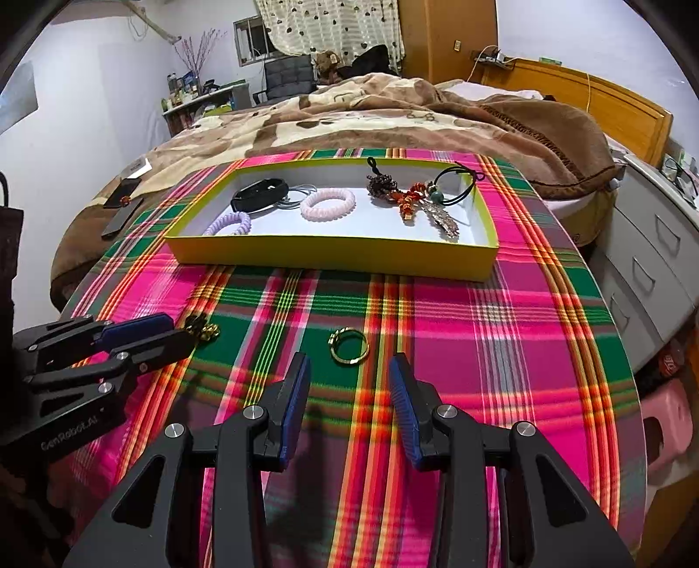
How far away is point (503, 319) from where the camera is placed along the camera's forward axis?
0.519 feet

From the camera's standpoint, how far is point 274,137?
2.284 ft

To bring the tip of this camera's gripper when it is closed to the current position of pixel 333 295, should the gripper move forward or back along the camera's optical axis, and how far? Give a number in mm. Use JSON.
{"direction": "forward", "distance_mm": 55}

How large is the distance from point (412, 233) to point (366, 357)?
0.396 feet

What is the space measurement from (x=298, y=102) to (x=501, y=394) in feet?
4.374

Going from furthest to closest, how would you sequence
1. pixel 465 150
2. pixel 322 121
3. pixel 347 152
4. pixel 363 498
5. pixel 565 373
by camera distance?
pixel 322 121 → pixel 465 150 → pixel 347 152 → pixel 565 373 → pixel 363 498

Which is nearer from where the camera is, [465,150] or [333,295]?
[333,295]

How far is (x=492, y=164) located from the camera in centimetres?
33.2

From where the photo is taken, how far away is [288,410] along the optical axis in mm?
82

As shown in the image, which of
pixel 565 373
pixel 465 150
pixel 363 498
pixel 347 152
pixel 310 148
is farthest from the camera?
pixel 310 148

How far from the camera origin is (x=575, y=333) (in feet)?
0.462

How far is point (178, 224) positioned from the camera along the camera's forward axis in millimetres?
223

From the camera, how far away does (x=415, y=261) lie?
7.00 inches

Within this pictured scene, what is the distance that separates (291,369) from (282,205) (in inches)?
8.45

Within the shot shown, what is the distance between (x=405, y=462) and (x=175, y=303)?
20.5 cm

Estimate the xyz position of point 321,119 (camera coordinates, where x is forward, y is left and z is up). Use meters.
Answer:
(0.753, 0.087, 0.572)

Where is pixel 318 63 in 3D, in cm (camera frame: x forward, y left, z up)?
(172.3, 26.0, 203.5)

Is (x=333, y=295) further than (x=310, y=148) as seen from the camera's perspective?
No

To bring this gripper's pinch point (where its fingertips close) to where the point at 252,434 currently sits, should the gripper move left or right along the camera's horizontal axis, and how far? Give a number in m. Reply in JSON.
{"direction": "left", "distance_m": 0.030}

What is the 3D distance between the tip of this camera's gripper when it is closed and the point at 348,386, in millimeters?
18

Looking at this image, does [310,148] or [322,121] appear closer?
[310,148]

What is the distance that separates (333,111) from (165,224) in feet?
2.960

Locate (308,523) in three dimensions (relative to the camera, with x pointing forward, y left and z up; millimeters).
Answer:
(91, 19, -108)

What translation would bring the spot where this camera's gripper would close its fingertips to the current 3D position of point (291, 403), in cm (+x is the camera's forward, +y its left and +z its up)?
(-4.4, 2.0, -0.1)

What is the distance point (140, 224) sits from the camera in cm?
31.2

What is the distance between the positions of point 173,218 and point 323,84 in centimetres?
232.8

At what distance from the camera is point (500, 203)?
0.254 m
